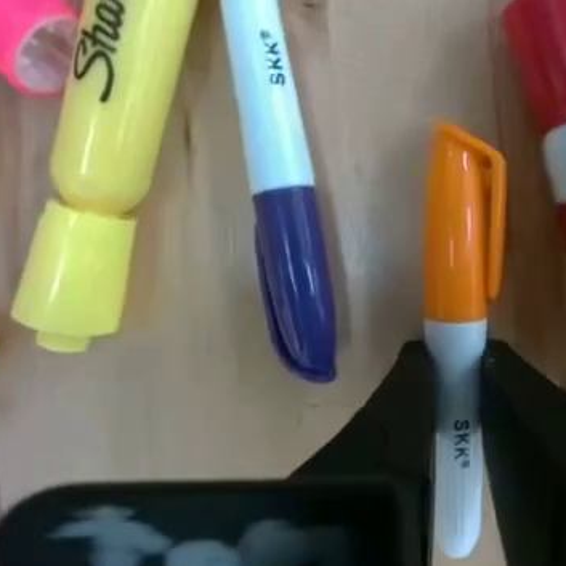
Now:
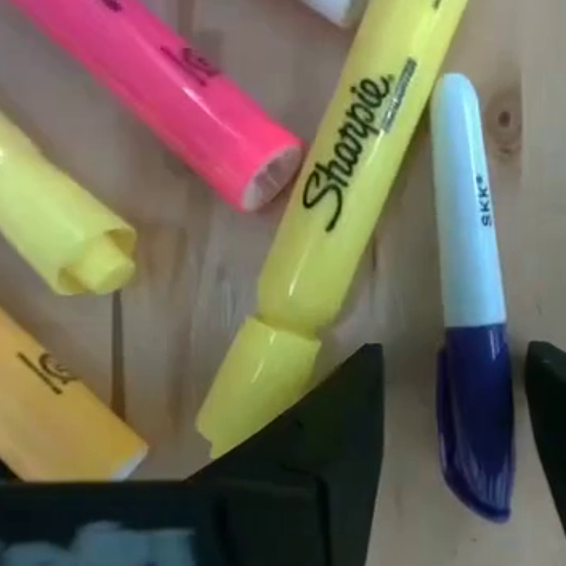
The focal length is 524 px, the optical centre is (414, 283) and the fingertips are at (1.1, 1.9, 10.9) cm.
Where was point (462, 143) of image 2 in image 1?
out of view
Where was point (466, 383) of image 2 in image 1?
[276, 246]
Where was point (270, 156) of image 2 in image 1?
[37, 25]
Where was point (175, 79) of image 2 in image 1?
out of view
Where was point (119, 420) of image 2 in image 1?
out of view
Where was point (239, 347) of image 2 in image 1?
[42, 233]
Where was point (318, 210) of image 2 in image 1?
[89, 81]
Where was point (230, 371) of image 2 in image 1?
[36, 258]
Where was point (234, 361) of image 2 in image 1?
[39, 247]
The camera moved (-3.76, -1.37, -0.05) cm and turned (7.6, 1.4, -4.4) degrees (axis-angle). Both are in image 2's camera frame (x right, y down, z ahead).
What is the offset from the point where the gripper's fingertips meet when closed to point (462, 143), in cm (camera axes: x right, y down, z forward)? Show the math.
Same point in image 1: out of view, so can't triangulate
Estimated depth ≈ 9.8 cm
Right of the camera = (x - centre x) × depth / focal length = (462 - 414) × 9.8 / 524 = 0.9 cm
Down from the camera = (y - centre y) × depth / focal length = (143 - 283) × 9.8 / 524 = -2.6 cm
Offset = (right, down, depth) - fingertips = (0.9, -2.6, 9.8) - (1.1, 1.9, 10.9) = (-0.2, -4.5, -1.1) cm
Would the fingertips close on that exact spot? no
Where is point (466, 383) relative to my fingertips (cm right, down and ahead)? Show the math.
Same point in image 1: (276, 246)
Lens distortion: small
Corrected for the turn = (276, 246) rotated by (-7.6, -1.4, 4.4) degrees = (263, 304)
Parallax in x = 263 - 466 = -203 px
Pixels from centre = 263 - 414 = -151 px
Depth = (focal length × move right - pixels from centre × move ahead) / parallax = (524 × (-3.76) - (-151) × (-0.05)) / (-203) = (-1970.24 - 7.55) / (-203) = -1977.79 / (-203) = 9.7 cm
Right of the camera = (x - centre x) × depth / focal length = (466 - 414) × 9.7 / 524 = 1.0 cm
Down from the camera = (y - centre y) × depth / focal length = (383 - 283) × 9.7 / 524 = 1.9 cm
Offset = (right, down, depth) - fingertips = (1.0, 1.9, 9.7) - (1.1, 1.9, 10.9) = (-0.1, 0.0, -1.2) cm
Would the fingertips close on that exact spot? yes
